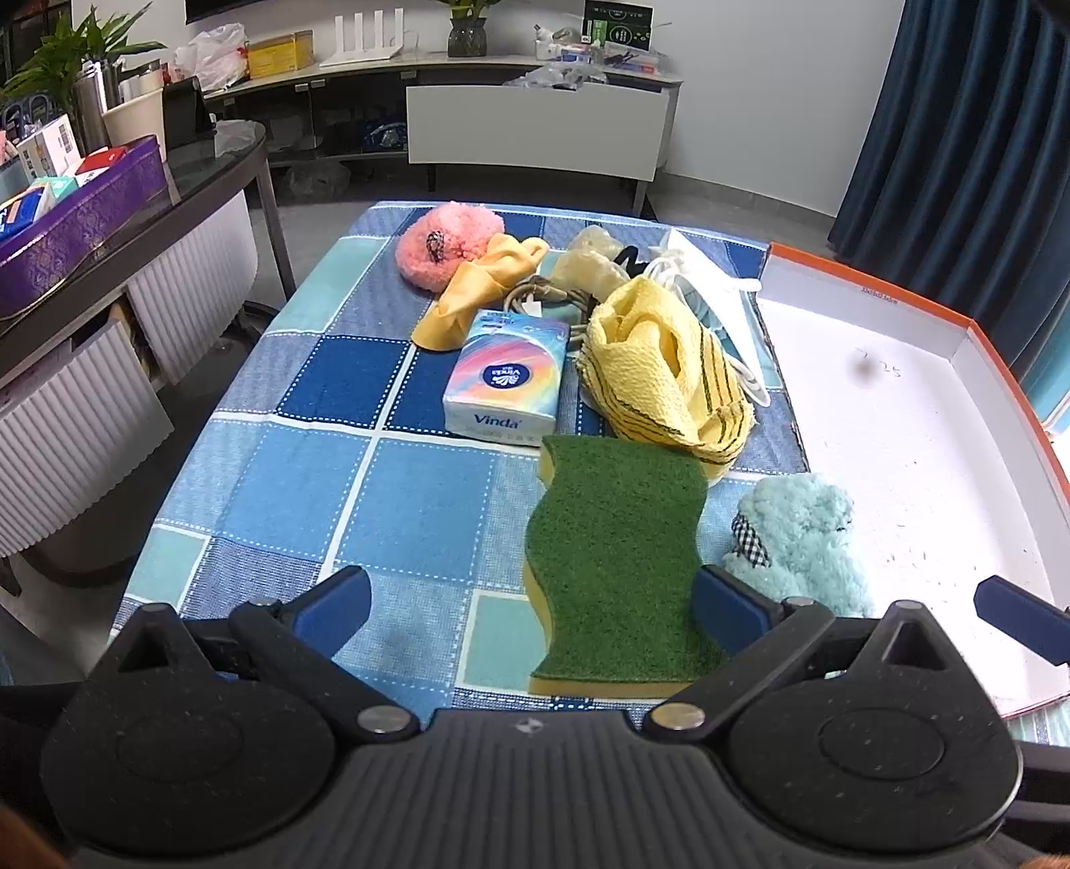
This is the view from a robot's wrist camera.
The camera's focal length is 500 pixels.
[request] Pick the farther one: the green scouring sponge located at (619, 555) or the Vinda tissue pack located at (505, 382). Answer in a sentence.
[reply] Out of the green scouring sponge located at (619, 555) and the Vinda tissue pack located at (505, 382), the one further from the camera is the Vinda tissue pack.
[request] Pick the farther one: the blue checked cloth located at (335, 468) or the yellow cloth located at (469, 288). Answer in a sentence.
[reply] Out of the blue checked cloth located at (335, 468) and the yellow cloth located at (469, 288), the one further from the camera is the yellow cloth.
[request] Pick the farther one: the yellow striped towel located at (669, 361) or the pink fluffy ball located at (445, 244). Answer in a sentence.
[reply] Out of the yellow striped towel located at (669, 361) and the pink fluffy ball located at (445, 244), the one further from the camera is the pink fluffy ball.
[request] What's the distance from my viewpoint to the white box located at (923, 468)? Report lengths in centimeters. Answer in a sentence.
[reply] From the viewpoint of this photo, the white box located at (923, 468) is 22.4 cm away.
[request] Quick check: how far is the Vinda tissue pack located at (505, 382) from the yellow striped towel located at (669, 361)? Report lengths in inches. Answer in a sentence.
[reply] The direct distance between the Vinda tissue pack located at (505, 382) and the yellow striped towel located at (669, 361) works out to 2.6 in.
